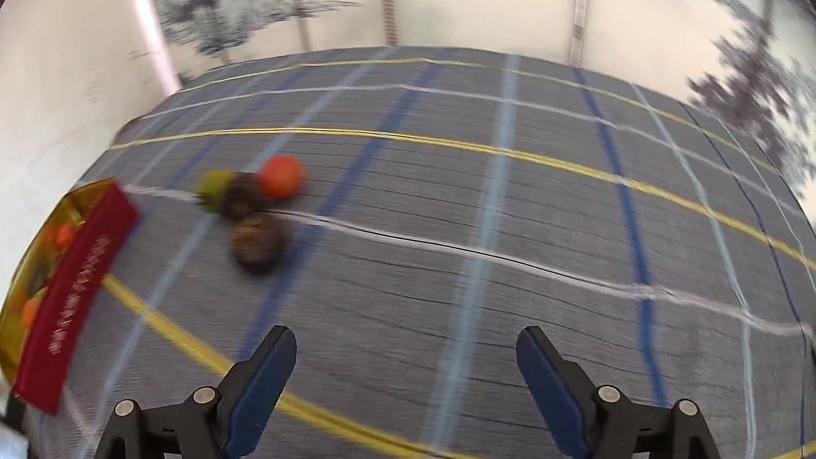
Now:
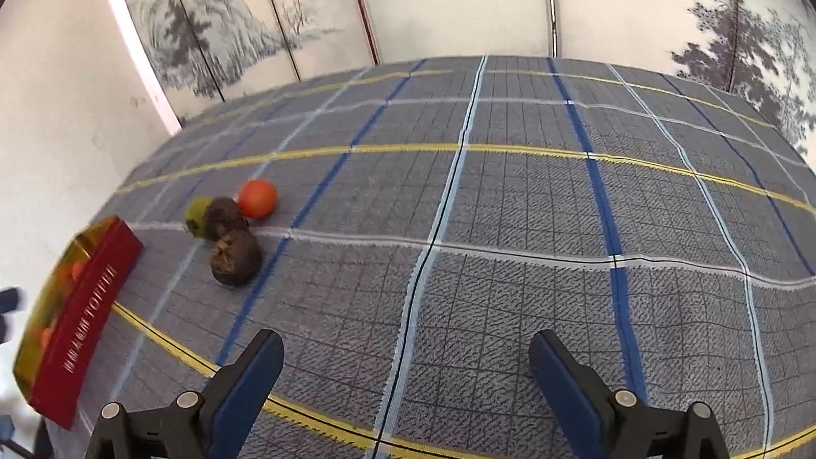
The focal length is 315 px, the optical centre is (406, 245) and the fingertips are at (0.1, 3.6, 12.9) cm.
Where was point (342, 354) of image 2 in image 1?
[387, 363]
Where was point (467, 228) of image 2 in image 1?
[511, 240]
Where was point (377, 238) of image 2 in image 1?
[422, 240]
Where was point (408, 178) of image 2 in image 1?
[448, 177]
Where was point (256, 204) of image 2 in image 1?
[281, 184]
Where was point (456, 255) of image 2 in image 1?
[504, 267]
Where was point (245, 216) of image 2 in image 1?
[266, 196]
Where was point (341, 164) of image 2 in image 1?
[373, 150]
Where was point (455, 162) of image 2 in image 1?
[494, 167]
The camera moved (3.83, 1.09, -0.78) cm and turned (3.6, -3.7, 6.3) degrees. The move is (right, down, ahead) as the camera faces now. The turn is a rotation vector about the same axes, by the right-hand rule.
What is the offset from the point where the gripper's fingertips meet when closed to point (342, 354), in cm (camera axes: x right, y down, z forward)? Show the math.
Same point in image 1: (387, 363)
Lens distortion: small
Without the rotation = (387, 363) rotated by (-3.6, 3.7, -6.3) degrees = (422, 386)
Shift in x = 422 - 342 = 80 px
Pixels from centre = 422 - 406 = 16 px
Depth = (focal length × move right - pixels from centre × move ahead) / shift = (315 × 3.83 - 16 × (-0.78)) / 80 = (1206.45 - (-12.48)) / 80 = 1218.93 / 80 = 15.2 cm
Right of the camera ≈ -3.3 cm
Down from the camera ≈ 5.6 cm
From the fingertips = (right, down, depth) - fingertips = (-3.3, 5.6, 15.2) - (0.1, 3.6, 12.9) = (-3.4, 2.0, 2.3) cm
Between the fingers? no
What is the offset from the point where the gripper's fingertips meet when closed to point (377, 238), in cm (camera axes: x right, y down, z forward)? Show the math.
Same point in image 1: (422, 240)
Lens distortion: small
Without the rotation = (422, 240) rotated by (-3.6, 3.7, -6.3) degrees = (443, 257)
Shift in x = 443 - 377 = 66 px
Pixels from centre = 443 - 406 = 37 px
Depth = (focal length × move right - pixels from centre × move ahead) / shift = (315 × 3.83 - 37 × (-0.78)) / 66 = (1206.45 - (-28.86)) / 66 = 1235.31 / 66 = 18.7 cm
Right of the camera = (x - centre x) × depth / focal length = (377 - 406) × 18.7 / 315 = -1.7 cm
Down from the camera = (y - centre y) × depth / focal length = (238 - 245) × 18.7 / 315 = -0.4 cm
From the fingertips = (right, down, depth) - fingertips = (-1.7, -0.4, 18.7) - (0.1, 3.6, 12.9) = (-1.8, -4.0, 5.8) cm
Between the fingers? no
